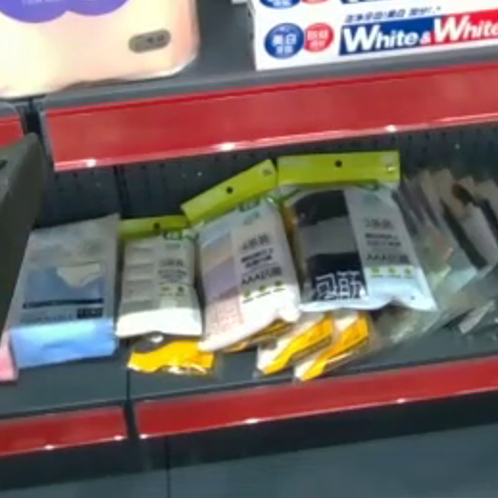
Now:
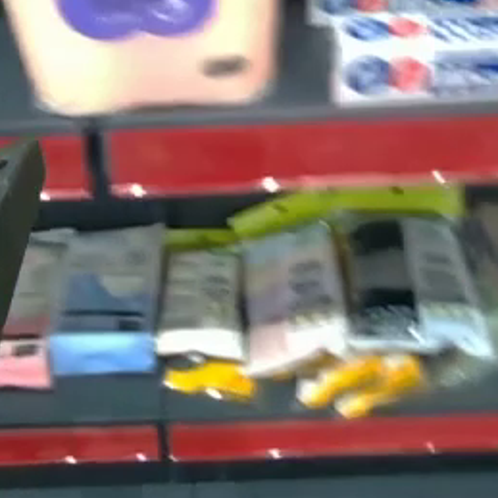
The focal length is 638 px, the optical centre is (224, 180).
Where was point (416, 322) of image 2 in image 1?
[363, 283]
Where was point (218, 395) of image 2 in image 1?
[179, 371]
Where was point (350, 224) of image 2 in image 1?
[295, 197]
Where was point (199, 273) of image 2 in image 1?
[154, 258]
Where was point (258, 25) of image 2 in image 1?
[176, 0]
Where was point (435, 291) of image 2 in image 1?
[379, 253]
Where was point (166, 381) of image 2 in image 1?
[129, 363]
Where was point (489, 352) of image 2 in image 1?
[432, 306]
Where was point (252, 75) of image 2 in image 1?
[176, 47]
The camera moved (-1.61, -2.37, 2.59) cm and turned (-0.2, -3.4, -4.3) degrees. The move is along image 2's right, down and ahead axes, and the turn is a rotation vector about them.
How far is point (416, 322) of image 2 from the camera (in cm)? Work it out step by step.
Match in image 1: (363, 283)
Lens distortion: small
Without the rotation = (363, 283) rotated by (0.2, 3.4, 4.3) degrees = (395, 294)
Shift in y = 294 - 322 = -28 px
Pixels from centre = 294 - 180 = 114 px
Depth = (focal length * move down - pixels from centre * move ahead) / shift = (638 * (-2.37) - 114 * 2.59) / (-28) = (-1512.06 - 295.26) / (-28) = -1807.32 / (-28) = 64.5 cm
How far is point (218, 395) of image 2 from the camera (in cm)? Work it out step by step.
Match in image 1: (179, 371)
Lens distortion: small
Without the rotation = (179, 371) rotated by (0.2, 3.4, 4.3) degrees = (203, 366)
Shift in y = 366 - 395 = -29 px
Pixels from centre = 366 - 180 = 186 px
Depth = (focal length * move down - pixels from centre * move ahead) / shift = (638 * (-2.37) - 186 * 2.59) / (-29) = (-1512.06 - 481.74) / (-29) = -1993.8 / (-29) = 68.8 cm
